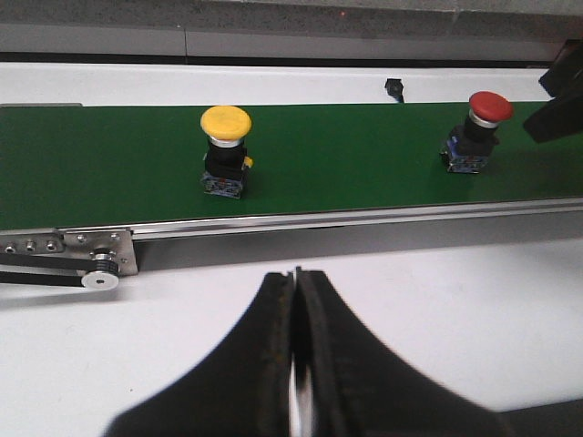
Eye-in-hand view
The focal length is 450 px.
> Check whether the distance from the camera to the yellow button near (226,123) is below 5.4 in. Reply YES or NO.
NO
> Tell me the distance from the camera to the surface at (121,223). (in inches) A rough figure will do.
~14 in
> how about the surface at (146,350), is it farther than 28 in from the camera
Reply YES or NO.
NO
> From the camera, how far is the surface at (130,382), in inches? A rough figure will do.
~13 in
